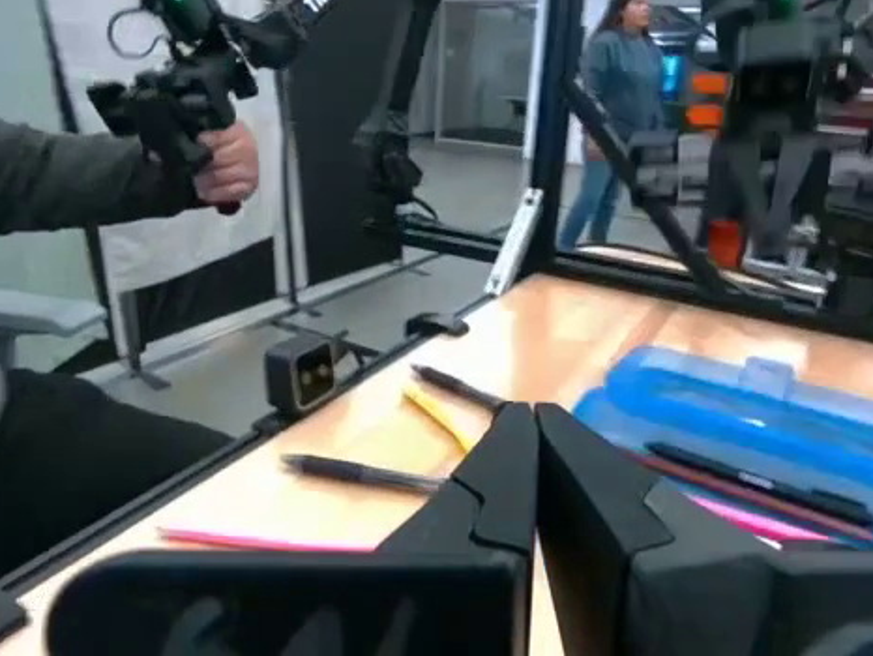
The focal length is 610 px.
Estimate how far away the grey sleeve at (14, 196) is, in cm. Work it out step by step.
True span ≈ 10.7 cm
Edge pixels: (3, 234), (35, 130)
Span in pixels = sqrt((35 - 3)^2 + (234 - 130)^2) = 109 px
Distance = focal length * true span / span in pixels = 610 * 10.7 / 109 = 59.9 cm
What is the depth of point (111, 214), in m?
0.613
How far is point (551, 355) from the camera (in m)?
0.572
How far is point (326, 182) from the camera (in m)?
2.913
